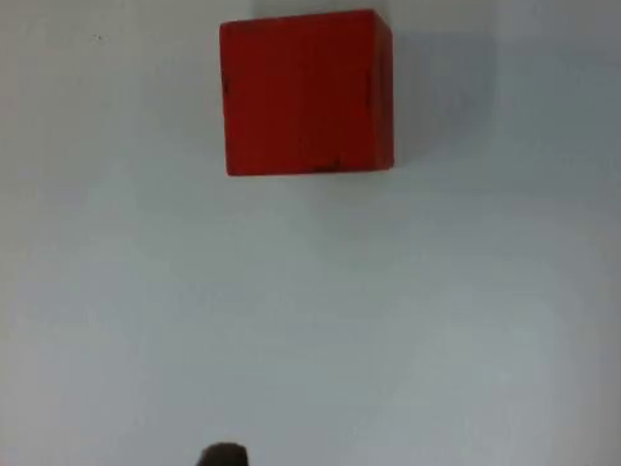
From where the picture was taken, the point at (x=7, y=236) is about 33.4 centimetres away.
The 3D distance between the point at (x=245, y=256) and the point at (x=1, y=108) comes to 12.1 centimetres.
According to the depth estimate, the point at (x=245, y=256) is 31.0 centimetres from the camera.
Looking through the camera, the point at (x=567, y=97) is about 27.7 centimetres away.
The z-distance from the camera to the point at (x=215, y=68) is 30.5 centimetres.
